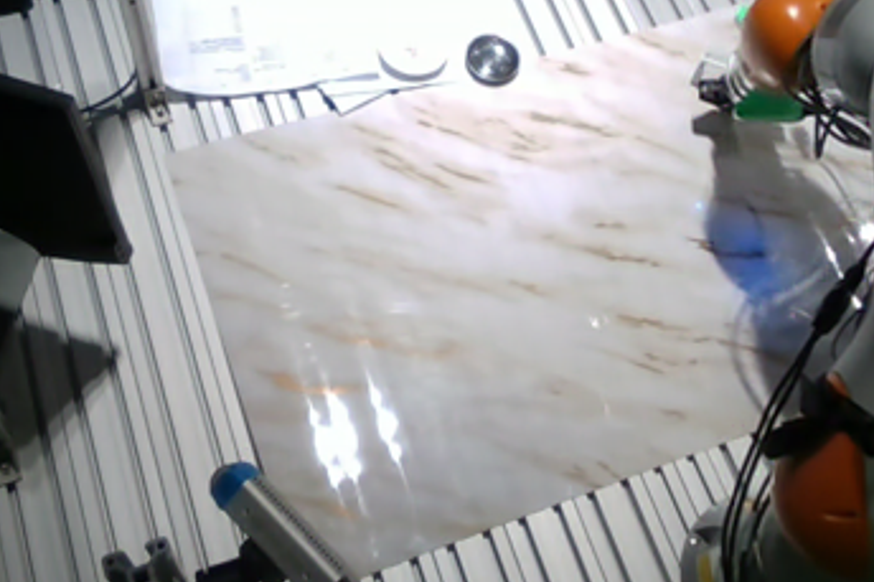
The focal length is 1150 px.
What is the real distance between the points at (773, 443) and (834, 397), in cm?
7.8
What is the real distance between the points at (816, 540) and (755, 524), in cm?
6.5
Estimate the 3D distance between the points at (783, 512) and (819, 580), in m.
0.07
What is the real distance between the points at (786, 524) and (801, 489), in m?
0.04
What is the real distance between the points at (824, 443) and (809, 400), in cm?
4.8
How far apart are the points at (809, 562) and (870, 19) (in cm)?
48.2
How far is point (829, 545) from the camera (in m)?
0.97
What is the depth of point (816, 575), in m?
0.99
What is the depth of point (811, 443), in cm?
98.0
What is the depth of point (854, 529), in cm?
96.3
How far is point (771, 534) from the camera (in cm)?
100.8
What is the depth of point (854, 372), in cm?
97.0
